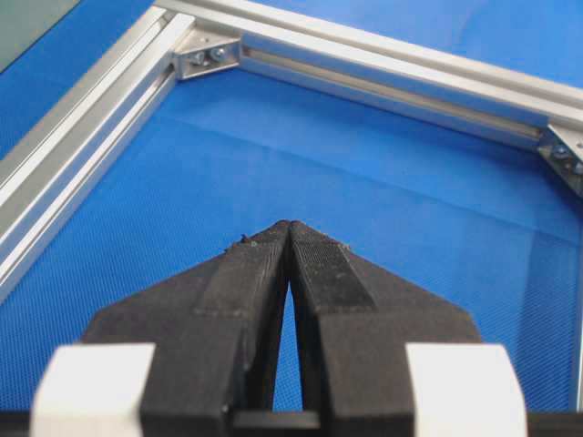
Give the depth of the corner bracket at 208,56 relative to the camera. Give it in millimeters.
324
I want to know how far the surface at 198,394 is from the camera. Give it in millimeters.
61
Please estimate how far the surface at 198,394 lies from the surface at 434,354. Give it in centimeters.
2.7
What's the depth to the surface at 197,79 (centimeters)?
33.8
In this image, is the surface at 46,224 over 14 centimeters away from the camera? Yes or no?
Yes
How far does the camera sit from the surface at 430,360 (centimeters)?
6.6
